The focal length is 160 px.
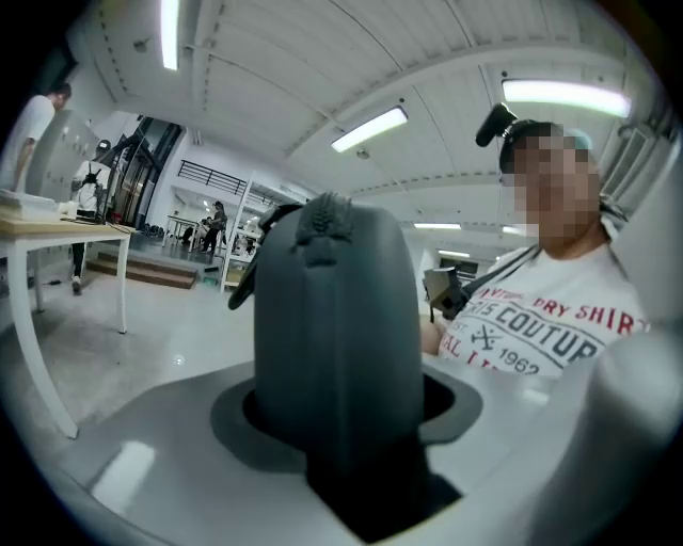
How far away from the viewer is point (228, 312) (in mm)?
1580

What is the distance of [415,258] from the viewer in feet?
15.211

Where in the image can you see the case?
[333,319]
